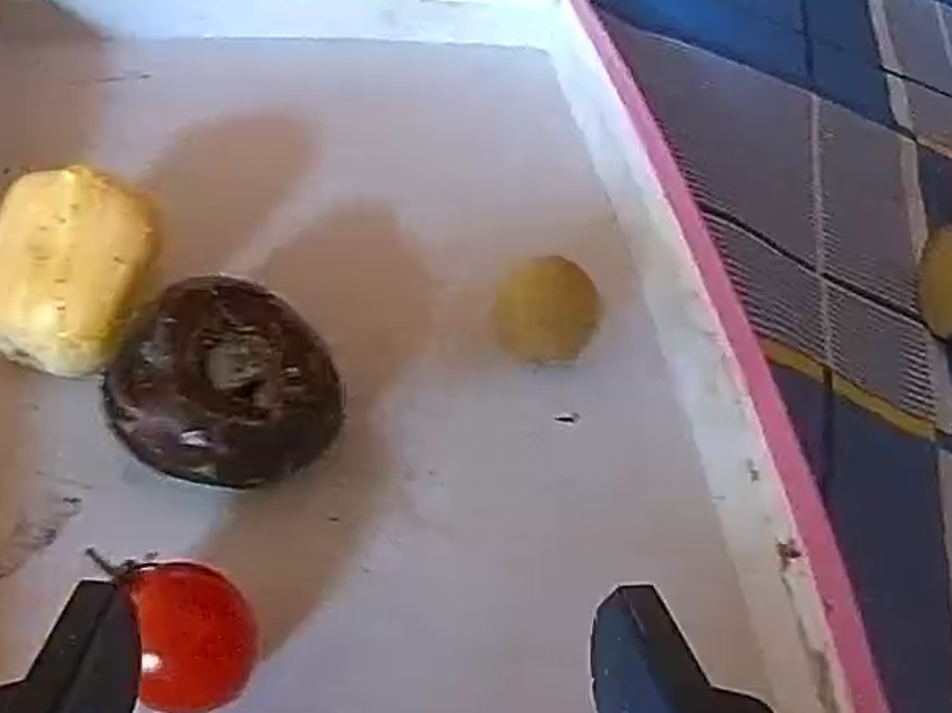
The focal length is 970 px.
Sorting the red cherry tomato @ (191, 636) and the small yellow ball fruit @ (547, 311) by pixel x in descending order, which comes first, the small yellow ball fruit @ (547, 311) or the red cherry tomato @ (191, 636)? The small yellow ball fruit.
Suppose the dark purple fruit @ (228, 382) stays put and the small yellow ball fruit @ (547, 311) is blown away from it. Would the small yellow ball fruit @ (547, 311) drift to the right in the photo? Yes.
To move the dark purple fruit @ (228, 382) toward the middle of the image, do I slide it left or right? Right.
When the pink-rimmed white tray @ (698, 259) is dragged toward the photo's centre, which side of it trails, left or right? Right.
